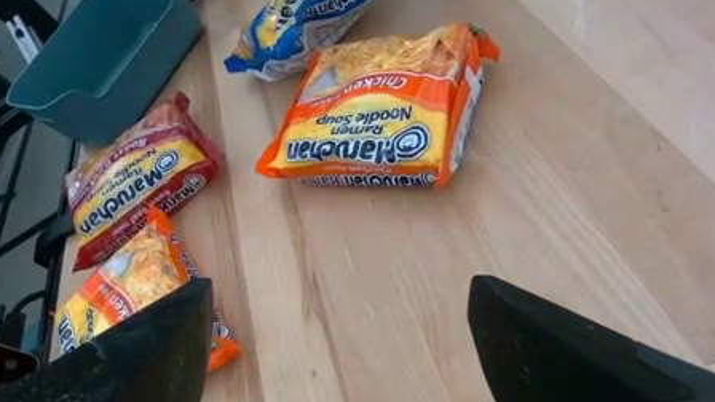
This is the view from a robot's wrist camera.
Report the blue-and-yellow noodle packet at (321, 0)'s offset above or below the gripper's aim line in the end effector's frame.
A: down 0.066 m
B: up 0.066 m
B: up 0.066 m
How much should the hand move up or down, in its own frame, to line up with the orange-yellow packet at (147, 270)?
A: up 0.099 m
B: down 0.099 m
B: down 0.099 m
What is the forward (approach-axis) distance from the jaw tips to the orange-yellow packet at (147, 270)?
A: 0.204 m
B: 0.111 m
A: 0.204 m
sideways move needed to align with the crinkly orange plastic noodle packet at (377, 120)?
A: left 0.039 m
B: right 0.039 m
B: right 0.039 m
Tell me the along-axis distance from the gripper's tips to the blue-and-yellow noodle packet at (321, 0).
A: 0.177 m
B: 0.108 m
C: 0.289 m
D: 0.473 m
C: 0.289 m
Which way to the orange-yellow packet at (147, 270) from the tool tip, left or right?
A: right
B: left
B: left
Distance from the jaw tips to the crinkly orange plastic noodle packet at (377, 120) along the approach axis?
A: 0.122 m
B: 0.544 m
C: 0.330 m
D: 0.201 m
D: 0.201 m
